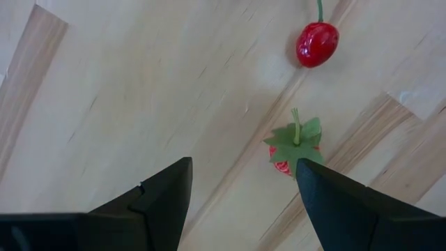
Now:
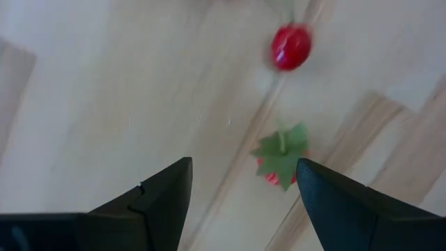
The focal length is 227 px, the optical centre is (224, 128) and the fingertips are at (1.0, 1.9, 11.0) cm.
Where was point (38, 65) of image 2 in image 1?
[68, 36]
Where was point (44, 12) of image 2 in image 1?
out of view
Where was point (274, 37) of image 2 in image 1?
[302, 33]
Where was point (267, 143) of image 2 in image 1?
[282, 134]
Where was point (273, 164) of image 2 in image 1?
[285, 153]
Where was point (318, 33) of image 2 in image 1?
[342, 34]
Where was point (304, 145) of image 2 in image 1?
[318, 138]
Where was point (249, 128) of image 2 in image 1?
[263, 120]
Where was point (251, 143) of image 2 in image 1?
[263, 135]
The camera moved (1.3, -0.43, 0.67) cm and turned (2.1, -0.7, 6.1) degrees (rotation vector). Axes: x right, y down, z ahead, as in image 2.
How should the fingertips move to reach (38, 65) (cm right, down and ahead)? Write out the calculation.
Match in image 1: (68, 36)
Lens distortion: small
With the camera's turn undone = (68, 36) rotated by (-2.1, 0.7, -6.1) degrees = (66, 63)
Shift in x = 66 - 38 = 28 px
Pixels from centre = 66 - 224 = -158 px
Depth = (focal length * move right - pixels from centre * move ahead) / shift = (227 * 1.3 - (-158) * 0.67) / 28 = (295.1 - (-105.86)) / 28 = 400.96 / 28 = 14.3 cm
Right of the camera: about -11.9 cm
Down from the camera: about -4.0 cm
From the fingertips = (right, down, depth) - fingertips = (-11.9, -4.0, 14.3) - (1.0, 1.9, 11.0) = (-12.9, -5.9, 3.3) cm
Would closing now pinch that exact spot? no
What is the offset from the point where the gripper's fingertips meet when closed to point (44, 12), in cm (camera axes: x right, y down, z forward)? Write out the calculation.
Match in image 1: out of view, so can't triangulate
Depth by eye: about 13.3 cm
Right of the camera: about -10.8 cm
Down from the camera: about -6.9 cm
From the fingertips = (right, down, depth) - fingertips = (-10.8, -6.9, 13.3) - (1.0, 1.9, 11.0) = (-11.8, -8.8, 2.3) cm
Would closing now pinch that exact spot? no
